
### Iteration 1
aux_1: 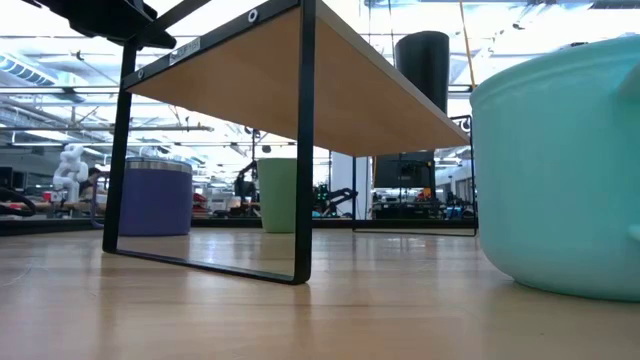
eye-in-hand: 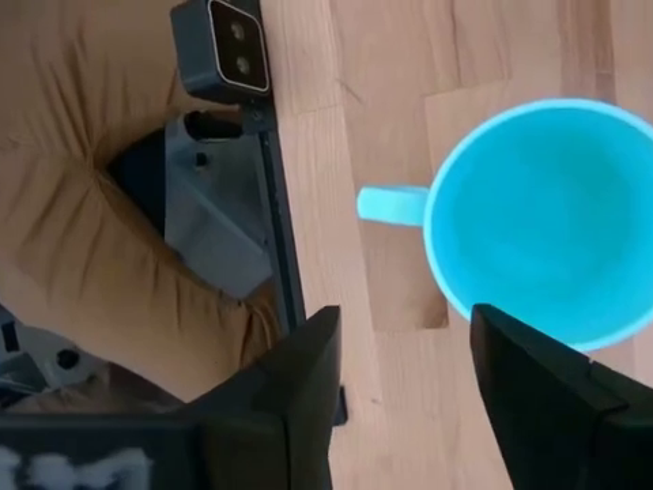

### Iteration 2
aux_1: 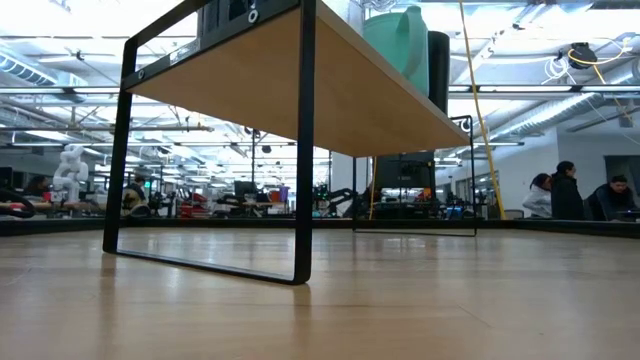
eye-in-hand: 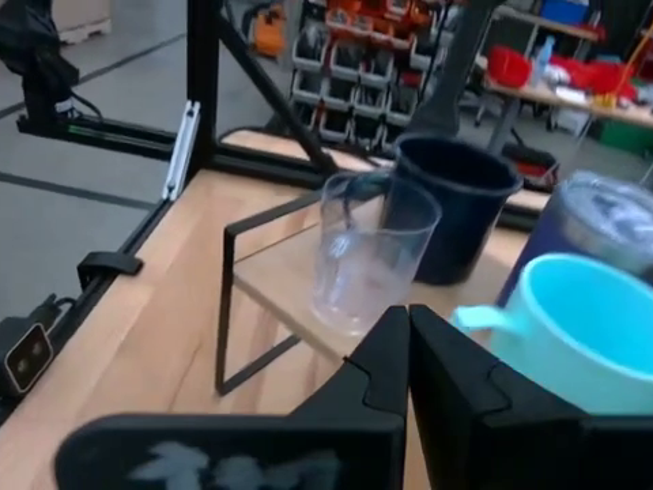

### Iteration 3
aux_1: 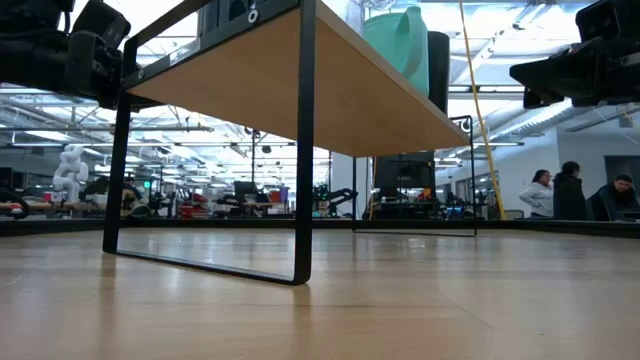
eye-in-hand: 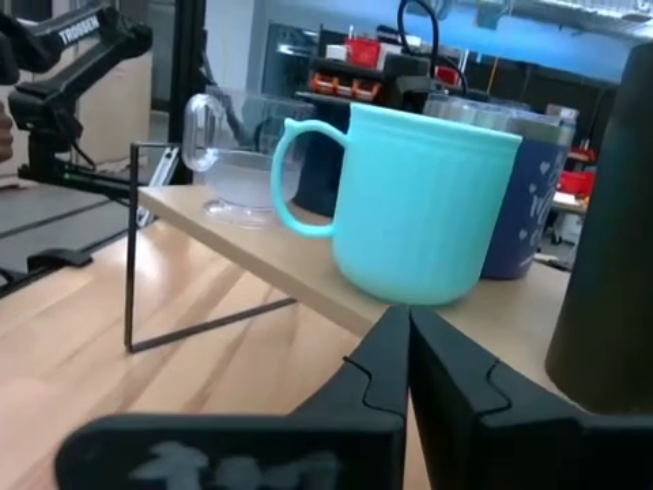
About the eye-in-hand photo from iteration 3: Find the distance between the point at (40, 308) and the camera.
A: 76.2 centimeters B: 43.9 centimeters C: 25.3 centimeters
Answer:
B
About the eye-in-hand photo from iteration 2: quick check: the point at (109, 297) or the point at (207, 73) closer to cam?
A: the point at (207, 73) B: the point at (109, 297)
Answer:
B
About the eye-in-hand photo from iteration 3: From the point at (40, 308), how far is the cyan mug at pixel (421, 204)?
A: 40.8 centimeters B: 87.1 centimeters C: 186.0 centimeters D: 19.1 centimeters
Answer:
A
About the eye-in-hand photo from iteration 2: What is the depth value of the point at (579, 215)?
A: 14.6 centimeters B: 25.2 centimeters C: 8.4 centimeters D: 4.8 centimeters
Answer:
B
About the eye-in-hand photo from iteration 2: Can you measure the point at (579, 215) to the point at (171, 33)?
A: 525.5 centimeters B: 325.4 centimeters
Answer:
A
